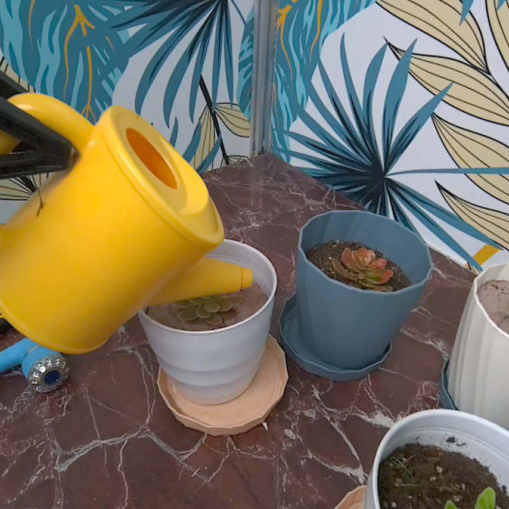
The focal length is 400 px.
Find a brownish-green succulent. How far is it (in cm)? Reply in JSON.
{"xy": [360, 268], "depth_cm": 41.0}
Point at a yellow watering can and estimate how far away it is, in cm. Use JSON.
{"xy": [102, 246], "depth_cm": 21.9}
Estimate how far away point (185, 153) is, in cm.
80.3
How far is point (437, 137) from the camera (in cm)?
60.7
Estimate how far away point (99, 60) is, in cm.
61.6
